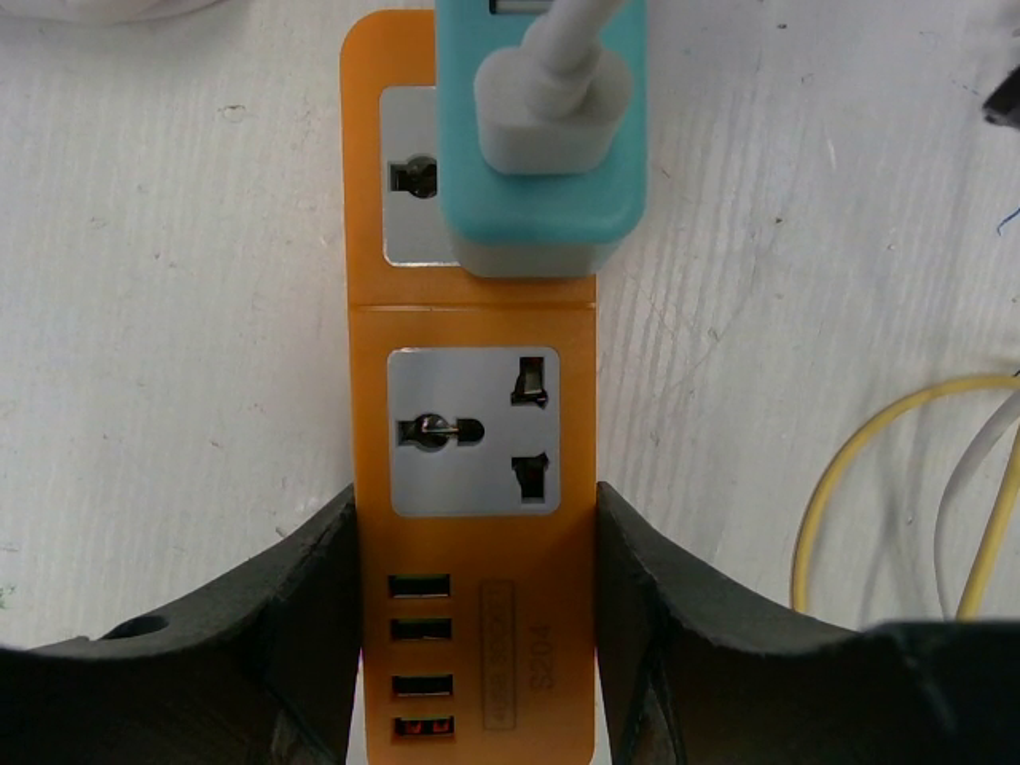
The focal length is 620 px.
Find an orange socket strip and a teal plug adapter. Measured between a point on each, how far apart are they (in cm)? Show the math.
Orange socket strip: pixel (498, 692), depth ~ 12.6 cm
Teal plug adapter: pixel (521, 227), depth ~ 8.2 cm
Gap in the image plane ~ 8.4 cm
Depth gap = 12.6 - 8.2 = 4.4 cm
Straight-line distance = sqrt(gap in the image plane**2 + depth gap**2) = sqrt(8.4**2 + 4.4**2) = 9.5 cm
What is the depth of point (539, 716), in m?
0.127
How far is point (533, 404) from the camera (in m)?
0.122
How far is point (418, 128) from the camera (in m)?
0.115
